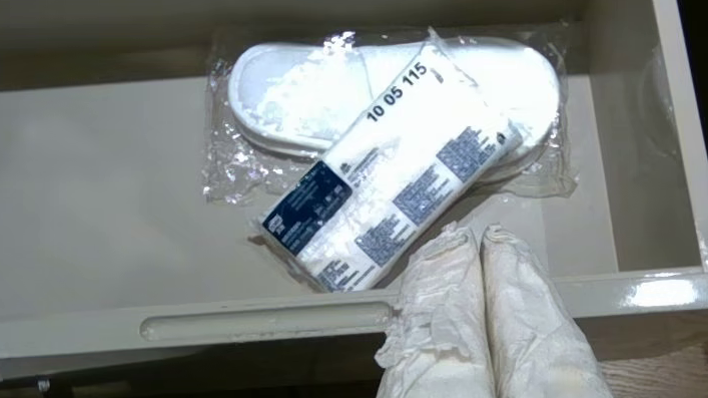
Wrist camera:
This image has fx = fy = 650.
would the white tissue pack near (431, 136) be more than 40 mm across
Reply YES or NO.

YES

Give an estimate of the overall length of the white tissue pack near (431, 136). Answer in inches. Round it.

8

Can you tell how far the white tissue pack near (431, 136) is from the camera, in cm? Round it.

48

